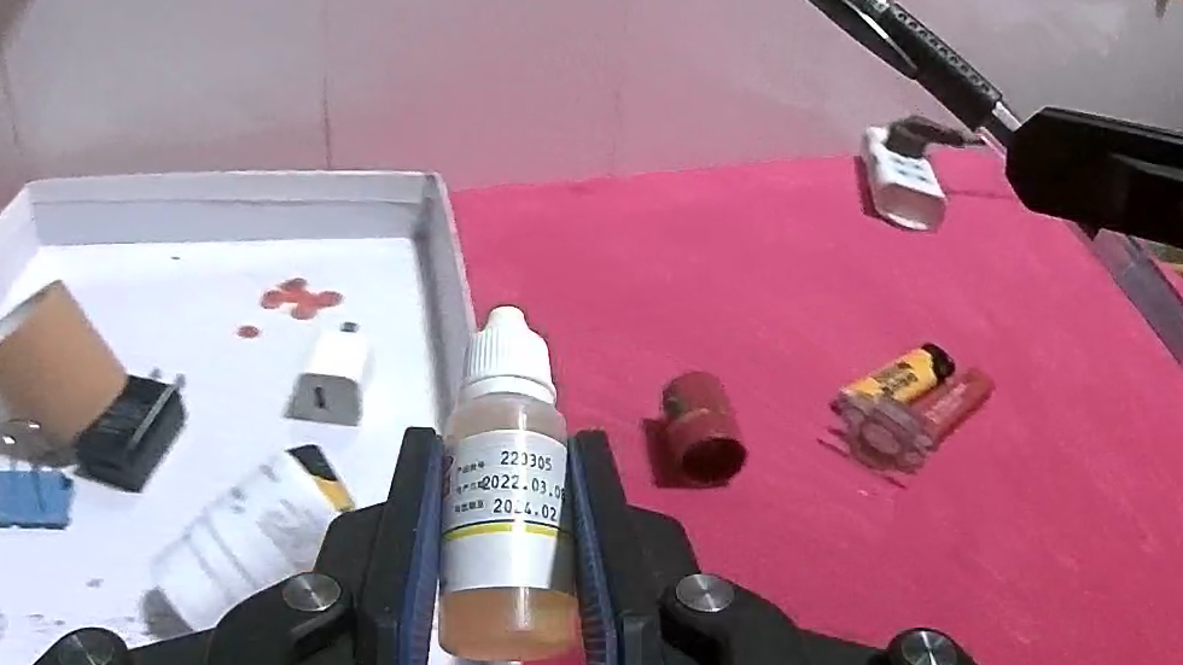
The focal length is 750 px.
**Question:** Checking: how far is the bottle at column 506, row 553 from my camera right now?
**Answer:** 9.8 centimeters

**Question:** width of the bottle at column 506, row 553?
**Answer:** 1.7 centimeters

